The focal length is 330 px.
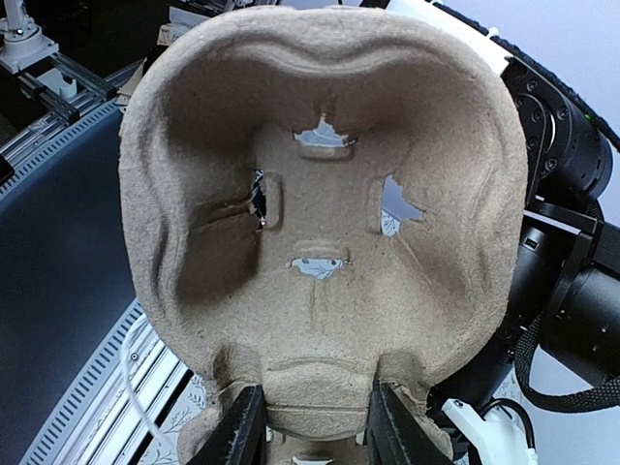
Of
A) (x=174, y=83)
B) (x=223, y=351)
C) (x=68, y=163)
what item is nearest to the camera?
(x=174, y=83)

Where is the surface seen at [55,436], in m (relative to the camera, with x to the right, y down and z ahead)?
(-0.348, 0.280, 0.293)

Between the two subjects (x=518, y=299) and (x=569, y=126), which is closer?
(x=569, y=126)

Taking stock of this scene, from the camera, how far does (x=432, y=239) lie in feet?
0.31

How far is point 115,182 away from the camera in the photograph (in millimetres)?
532

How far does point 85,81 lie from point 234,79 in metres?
0.80

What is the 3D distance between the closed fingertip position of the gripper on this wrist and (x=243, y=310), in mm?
37

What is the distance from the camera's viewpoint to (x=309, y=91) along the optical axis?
0.08m

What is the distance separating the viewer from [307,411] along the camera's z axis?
3.57 inches

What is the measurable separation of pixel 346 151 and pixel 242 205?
39 mm

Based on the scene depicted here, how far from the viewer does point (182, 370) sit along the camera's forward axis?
1.398 feet

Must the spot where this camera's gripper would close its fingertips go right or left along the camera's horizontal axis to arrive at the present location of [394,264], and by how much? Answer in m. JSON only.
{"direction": "right", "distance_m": 0.028}

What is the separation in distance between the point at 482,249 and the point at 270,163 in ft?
0.24

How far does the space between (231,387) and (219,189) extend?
6.2cm

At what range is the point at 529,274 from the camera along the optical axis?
0.14 m

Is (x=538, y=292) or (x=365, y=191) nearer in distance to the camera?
(x=365, y=191)

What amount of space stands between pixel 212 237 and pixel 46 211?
0.56 m

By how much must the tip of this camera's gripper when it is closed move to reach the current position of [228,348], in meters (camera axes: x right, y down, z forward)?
(-0.027, -0.016, 0.001)

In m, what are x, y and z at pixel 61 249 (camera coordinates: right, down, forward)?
(-0.407, 0.031, 0.430)

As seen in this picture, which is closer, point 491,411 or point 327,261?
point 327,261

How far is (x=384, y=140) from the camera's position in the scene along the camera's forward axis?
10.5cm

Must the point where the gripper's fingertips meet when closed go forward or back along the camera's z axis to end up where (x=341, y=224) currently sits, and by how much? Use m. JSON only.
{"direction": "forward", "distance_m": 0.026}

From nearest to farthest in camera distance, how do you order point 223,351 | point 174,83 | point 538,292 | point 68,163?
point 174,83 → point 223,351 → point 538,292 → point 68,163

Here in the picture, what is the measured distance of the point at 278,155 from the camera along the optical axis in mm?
110

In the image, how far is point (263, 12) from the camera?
0.213 feet

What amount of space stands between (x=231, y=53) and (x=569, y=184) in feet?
0.53

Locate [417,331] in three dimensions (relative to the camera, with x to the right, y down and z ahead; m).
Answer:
(0.032, 0.031, 0.095)
